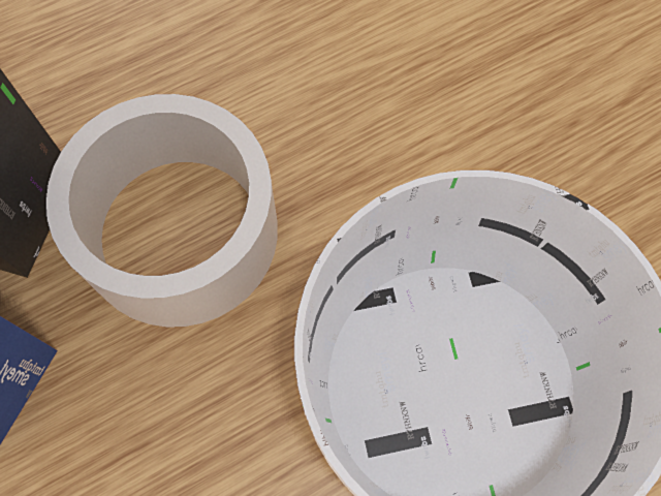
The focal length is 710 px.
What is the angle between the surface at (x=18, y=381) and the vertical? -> roughly 0°
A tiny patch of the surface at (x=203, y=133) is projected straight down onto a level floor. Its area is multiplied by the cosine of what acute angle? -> roughly 90°
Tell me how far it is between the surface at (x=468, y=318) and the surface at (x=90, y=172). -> roughly 18.3 cm
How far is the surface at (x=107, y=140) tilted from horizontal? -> roughly 90°
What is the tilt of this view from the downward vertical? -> roughly 20°
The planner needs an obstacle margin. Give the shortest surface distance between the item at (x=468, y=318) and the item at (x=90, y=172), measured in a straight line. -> roughly 3.4 cm
